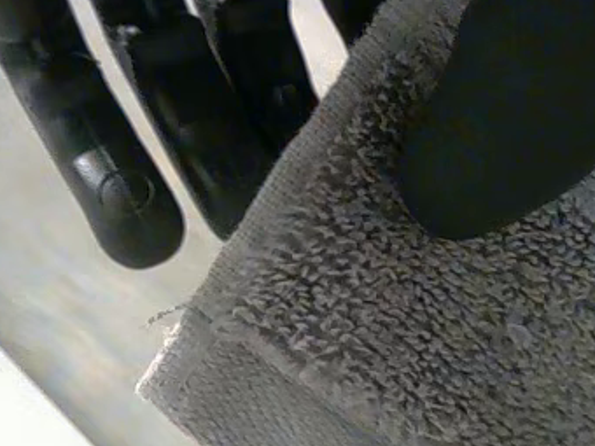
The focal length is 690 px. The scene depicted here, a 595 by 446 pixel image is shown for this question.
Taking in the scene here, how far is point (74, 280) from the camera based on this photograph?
759 millimetres

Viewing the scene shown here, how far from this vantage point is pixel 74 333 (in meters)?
0.74

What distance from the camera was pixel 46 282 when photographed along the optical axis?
2.558ft

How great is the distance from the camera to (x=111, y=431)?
68.0 centimetres

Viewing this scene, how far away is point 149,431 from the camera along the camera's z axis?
65.7 centimetres

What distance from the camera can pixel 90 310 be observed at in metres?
0.74

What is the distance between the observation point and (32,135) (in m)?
0.86

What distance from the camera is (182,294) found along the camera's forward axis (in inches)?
26.81
